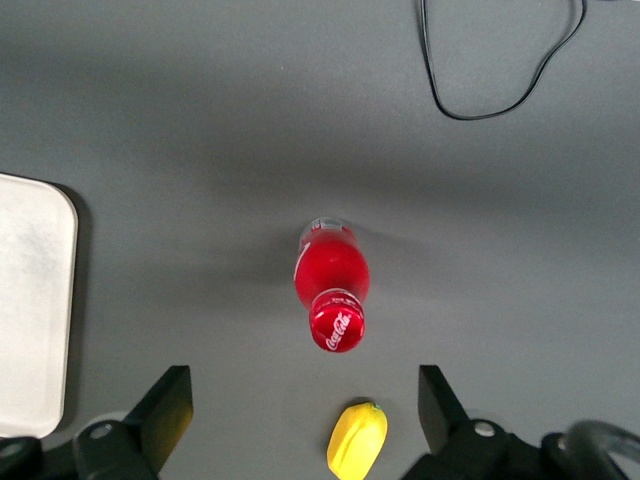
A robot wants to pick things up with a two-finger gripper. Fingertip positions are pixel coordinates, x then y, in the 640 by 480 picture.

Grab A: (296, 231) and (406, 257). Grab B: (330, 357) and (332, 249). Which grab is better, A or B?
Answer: B

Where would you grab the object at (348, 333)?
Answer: [[290, 311], [378, 298]]

